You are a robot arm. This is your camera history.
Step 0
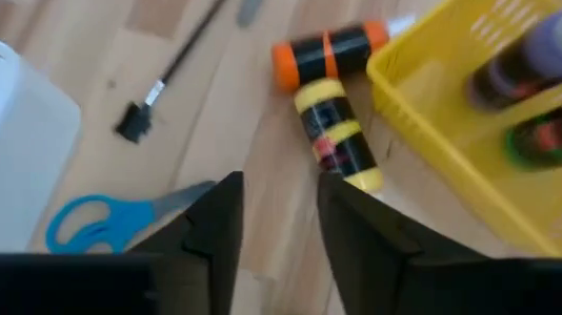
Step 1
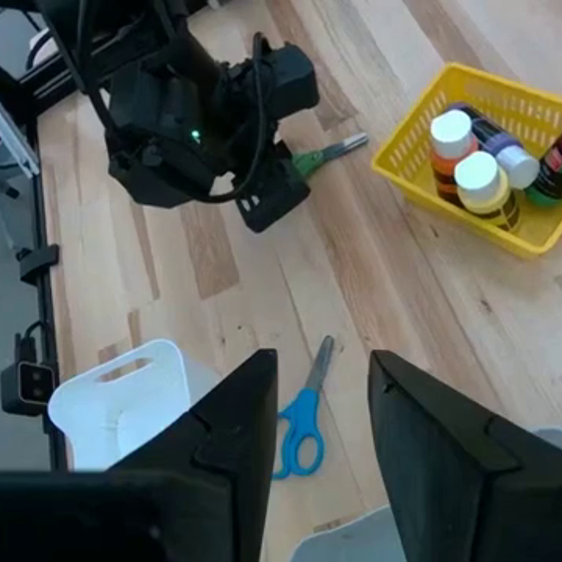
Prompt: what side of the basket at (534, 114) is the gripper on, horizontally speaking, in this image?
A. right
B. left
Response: B. left

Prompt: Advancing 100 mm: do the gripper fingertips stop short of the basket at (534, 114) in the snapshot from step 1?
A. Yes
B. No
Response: A. Yes

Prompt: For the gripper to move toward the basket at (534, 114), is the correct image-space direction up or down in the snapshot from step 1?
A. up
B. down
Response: A. up

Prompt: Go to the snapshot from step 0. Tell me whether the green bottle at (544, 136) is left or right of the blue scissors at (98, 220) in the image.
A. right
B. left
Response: A. right

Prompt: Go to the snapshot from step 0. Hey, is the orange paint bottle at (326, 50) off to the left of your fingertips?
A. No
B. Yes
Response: A. No

